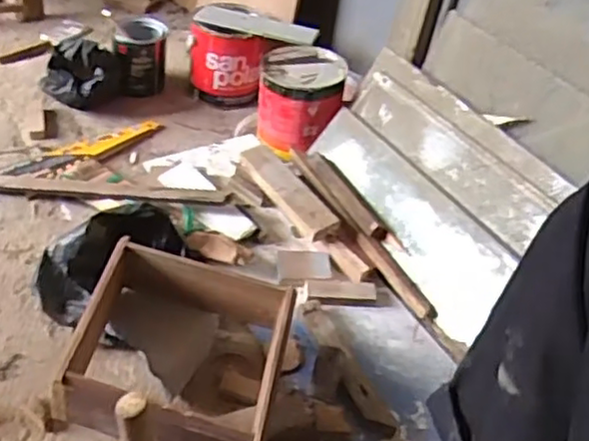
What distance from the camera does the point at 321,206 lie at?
3.437 feet

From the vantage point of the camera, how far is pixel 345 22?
4.762ft

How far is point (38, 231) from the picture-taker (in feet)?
3.360

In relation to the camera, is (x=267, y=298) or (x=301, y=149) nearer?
(x=267, y=298)

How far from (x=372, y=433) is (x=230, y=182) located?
47.6 centimetres

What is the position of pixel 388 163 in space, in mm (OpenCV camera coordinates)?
(146, -91, 1087)

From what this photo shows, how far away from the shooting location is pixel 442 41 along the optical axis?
3.667 feet

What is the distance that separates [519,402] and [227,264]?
50.9 centimetres

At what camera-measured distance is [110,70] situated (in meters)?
1.241

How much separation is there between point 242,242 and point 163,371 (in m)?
0.289

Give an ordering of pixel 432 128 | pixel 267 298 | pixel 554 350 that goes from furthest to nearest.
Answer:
pixel 432 128 > pixel 267 298 > pixel 554 350

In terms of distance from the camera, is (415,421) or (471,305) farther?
(471,305)

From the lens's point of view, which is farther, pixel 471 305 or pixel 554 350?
pixel 471 305

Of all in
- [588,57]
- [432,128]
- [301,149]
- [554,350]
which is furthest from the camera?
[301,149]

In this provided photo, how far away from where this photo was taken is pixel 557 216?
60.2cm

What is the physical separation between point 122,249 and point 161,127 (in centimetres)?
51.7

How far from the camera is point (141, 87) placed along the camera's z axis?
1299 mm

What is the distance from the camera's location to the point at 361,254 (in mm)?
1026

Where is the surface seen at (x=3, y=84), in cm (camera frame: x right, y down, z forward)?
(-57.6, -27.0, 130.5)

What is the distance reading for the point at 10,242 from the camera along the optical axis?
3.237 feet

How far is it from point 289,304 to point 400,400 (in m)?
0.213

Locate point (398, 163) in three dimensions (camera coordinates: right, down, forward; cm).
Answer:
(16.1, -9.0, 108.0)

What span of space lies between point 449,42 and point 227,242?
0.485 meters
